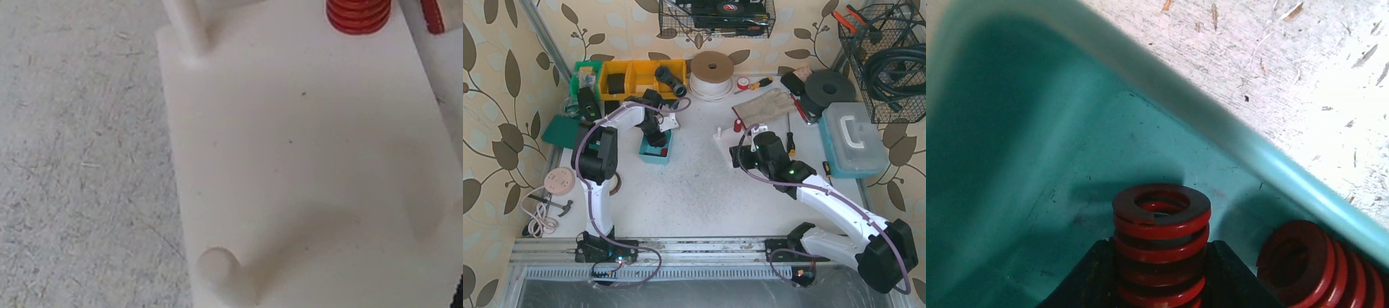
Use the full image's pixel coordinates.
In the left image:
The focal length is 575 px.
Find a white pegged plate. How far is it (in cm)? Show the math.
Pixel: (311, 159)
Edge pixels: (172, 152), (438, 107)
Size in pixels = √((438 − 172)² + (152 − 107)²) = 270 px
Real size ≈ 12.0 cm
Distance from the camera = focal length × real size / size in pixels = 575 × 12.0 / 270 = 25.6 cm
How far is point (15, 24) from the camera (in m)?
0.338
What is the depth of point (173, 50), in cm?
29.2
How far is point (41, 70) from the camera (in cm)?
31.9
